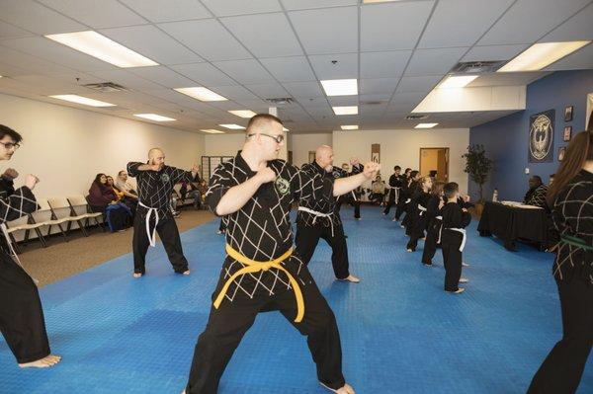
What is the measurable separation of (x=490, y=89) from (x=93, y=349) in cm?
853

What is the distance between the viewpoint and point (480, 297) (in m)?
3.23

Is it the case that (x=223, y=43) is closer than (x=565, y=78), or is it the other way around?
(x=223, y=43)

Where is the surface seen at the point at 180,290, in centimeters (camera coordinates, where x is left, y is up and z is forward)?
(121, -98, 342)

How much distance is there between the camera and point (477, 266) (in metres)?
4.29

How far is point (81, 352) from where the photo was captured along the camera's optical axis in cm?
231

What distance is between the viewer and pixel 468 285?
356 cm

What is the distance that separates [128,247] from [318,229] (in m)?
3.74

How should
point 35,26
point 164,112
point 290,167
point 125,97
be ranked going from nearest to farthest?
point 290,167, point 35,26, point 125,97, point 164,112

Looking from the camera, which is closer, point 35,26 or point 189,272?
point 35,26

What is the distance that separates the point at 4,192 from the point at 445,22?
12.3ft

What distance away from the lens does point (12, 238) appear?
18.0ft

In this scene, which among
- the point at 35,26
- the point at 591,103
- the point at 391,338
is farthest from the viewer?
the point at 591,103

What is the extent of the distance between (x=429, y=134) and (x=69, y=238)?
35.6 ft

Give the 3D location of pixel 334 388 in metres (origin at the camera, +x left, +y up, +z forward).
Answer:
(-0.21, -1.06, 1.81)

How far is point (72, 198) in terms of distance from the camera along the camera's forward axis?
7066 mm

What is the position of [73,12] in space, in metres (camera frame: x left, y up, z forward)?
(1.89, 1.57, 2.79)

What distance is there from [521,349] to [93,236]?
704 cm

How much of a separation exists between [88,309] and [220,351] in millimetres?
2187

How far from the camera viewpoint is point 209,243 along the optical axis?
565 cm

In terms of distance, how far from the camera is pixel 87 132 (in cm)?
759

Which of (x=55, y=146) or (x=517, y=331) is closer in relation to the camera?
(x=517, y=331)

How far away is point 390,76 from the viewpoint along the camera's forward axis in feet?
16.2
